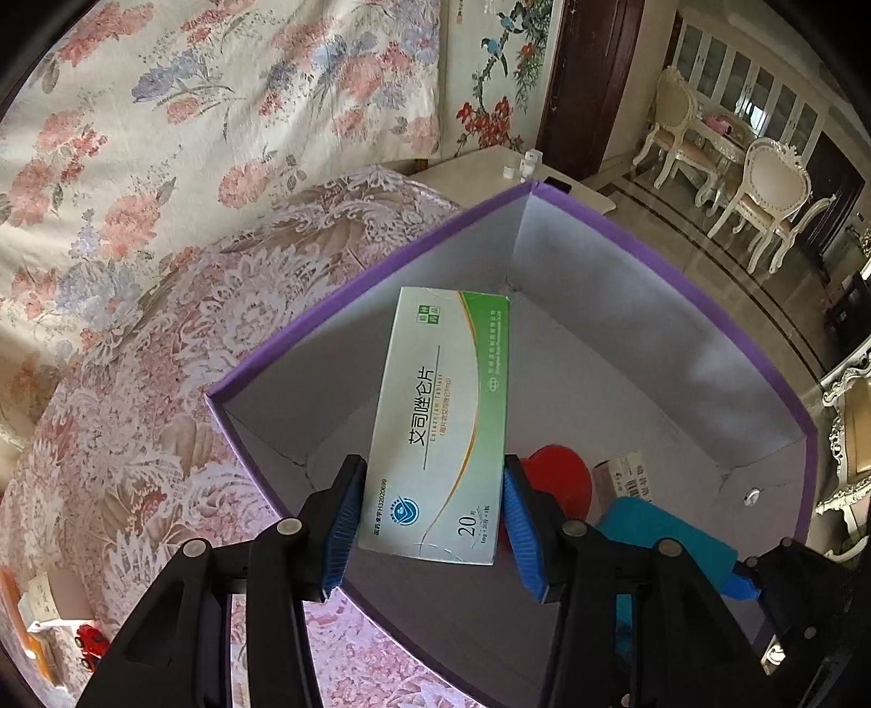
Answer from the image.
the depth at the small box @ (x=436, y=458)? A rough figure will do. 11cm.
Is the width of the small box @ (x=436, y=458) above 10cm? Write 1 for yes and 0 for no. 0
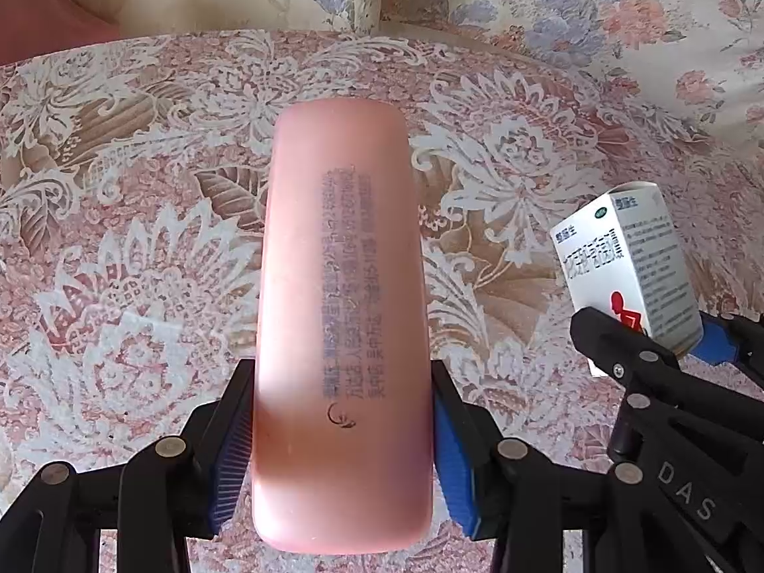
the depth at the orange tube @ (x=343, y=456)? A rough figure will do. 9cm.
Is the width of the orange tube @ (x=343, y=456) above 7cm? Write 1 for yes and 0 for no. 0
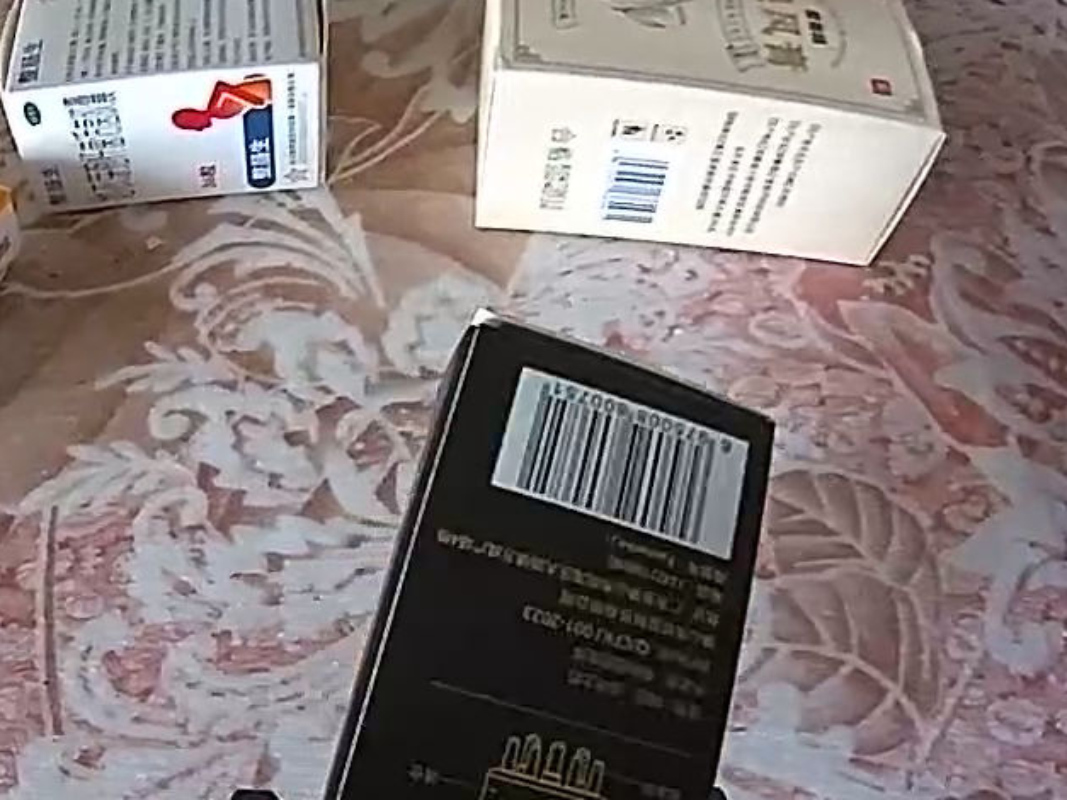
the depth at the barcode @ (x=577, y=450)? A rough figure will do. 11cm.
